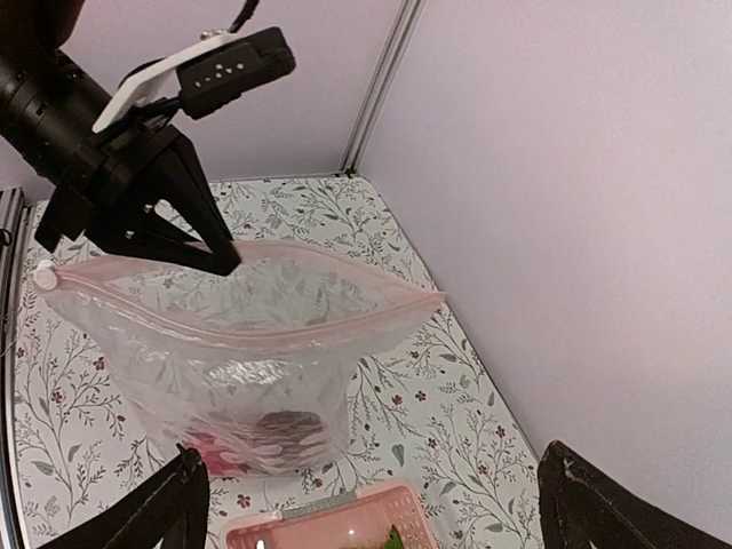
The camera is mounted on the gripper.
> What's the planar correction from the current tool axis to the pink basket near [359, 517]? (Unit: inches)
Left: 0.4 inches, down: 14.0 inches.
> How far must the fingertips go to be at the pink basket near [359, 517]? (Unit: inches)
15.7 inches.
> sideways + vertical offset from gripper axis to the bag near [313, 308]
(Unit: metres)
Left: 0.032 metres, down: 0.027 metres.
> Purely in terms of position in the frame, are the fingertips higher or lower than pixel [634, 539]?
Higher.
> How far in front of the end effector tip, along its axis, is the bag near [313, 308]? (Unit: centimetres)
13.2 centimetres.
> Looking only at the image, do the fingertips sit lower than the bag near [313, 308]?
Yes.
